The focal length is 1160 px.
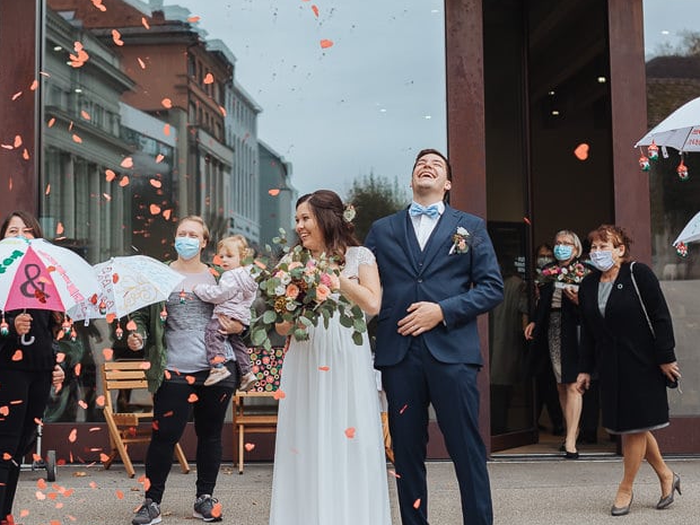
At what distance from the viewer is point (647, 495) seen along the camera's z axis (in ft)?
28.6

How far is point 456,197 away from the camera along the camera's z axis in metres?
10.6

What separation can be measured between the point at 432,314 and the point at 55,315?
220 cm

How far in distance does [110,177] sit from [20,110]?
40.0 inches

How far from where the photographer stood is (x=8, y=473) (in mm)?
6231

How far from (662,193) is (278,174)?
3558mm

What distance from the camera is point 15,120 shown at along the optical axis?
10.3 metres

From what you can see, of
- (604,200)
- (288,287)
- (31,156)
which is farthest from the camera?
(604,200)

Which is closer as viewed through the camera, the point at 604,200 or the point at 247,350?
the point at 247,350

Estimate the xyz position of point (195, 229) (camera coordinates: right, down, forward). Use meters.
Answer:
(-1.04, -0.22, 7.80)

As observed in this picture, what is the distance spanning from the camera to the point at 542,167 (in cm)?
1381

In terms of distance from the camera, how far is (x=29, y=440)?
6.52 metres

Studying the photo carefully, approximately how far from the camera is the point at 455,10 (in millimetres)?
10755

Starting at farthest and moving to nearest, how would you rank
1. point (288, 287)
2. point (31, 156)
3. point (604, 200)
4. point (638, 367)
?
1. point (604, 200)
2. point (31, 156)
3. point (638, 367)
4. point (288, 287)

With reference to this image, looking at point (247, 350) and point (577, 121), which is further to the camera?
point (577, 121)

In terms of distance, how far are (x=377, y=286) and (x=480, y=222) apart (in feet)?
2.17

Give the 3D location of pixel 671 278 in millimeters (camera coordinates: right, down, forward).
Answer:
(2966, 142, 11032)

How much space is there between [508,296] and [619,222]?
4.81 feet

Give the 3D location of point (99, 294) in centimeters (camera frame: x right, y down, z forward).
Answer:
(-142, 18, 651)

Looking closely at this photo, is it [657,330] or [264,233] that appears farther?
[264,233]

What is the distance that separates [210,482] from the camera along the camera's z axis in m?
7.78

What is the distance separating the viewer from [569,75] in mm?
12652

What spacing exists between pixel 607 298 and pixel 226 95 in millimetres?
4374
